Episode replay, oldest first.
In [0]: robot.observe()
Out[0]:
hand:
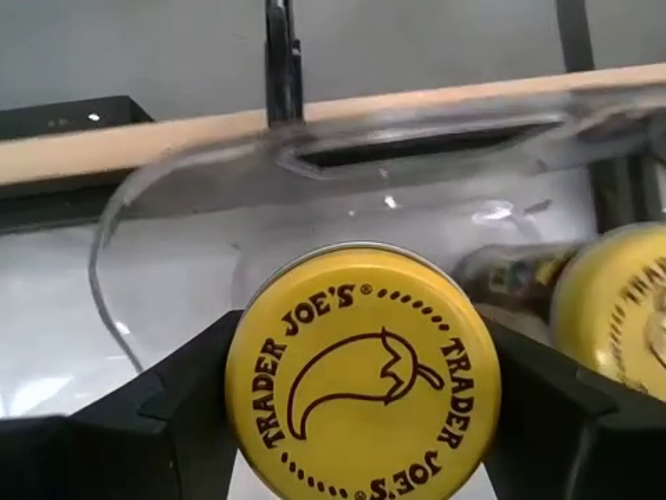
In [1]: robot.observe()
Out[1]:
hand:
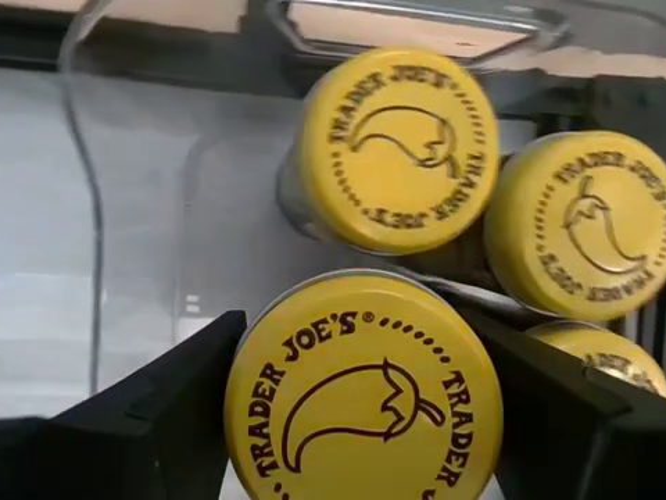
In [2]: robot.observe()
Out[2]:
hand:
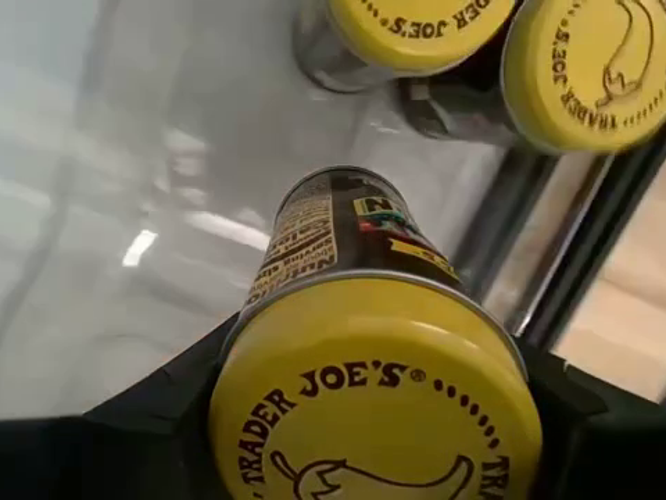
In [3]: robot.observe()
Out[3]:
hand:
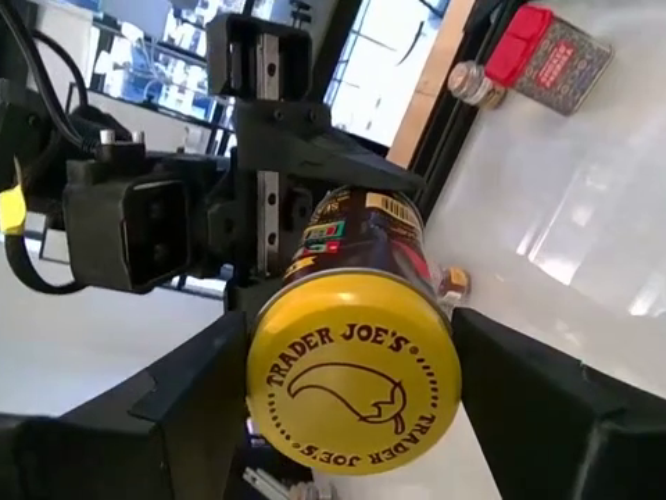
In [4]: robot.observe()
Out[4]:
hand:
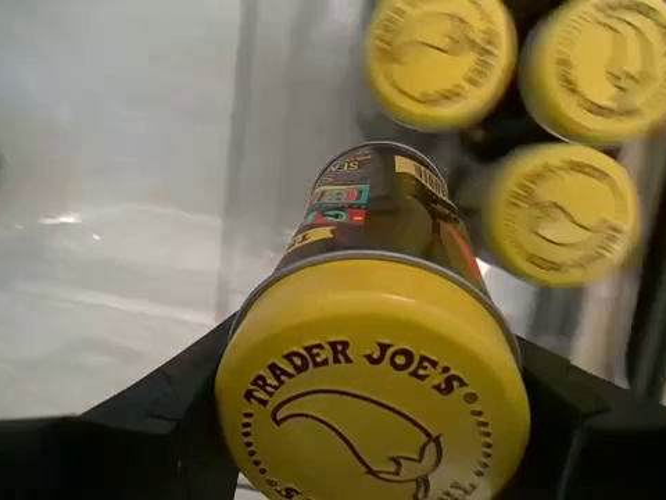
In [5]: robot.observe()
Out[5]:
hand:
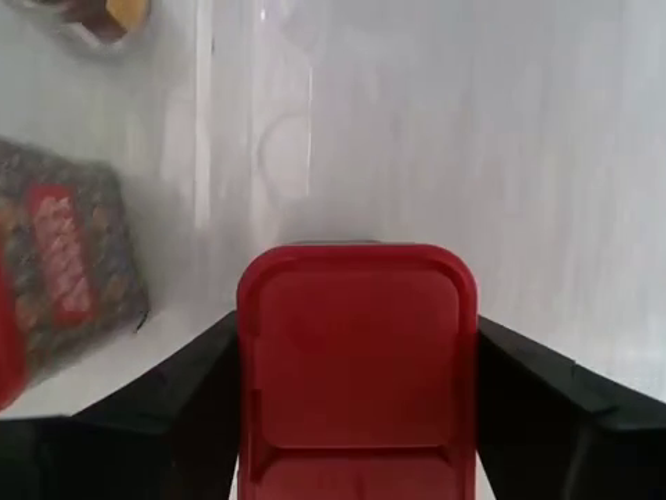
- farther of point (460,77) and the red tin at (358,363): Point (460,77).
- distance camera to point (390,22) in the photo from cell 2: 4 inches.
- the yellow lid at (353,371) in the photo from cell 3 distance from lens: 4 inches.
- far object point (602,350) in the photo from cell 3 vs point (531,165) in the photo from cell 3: Point (531,165) in the photo from cell 3.
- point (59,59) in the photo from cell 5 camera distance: 6 inches.
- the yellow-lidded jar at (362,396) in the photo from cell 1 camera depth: 3 inches.
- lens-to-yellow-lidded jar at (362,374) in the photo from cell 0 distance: 3 inches.
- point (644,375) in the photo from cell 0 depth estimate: 4 inches.
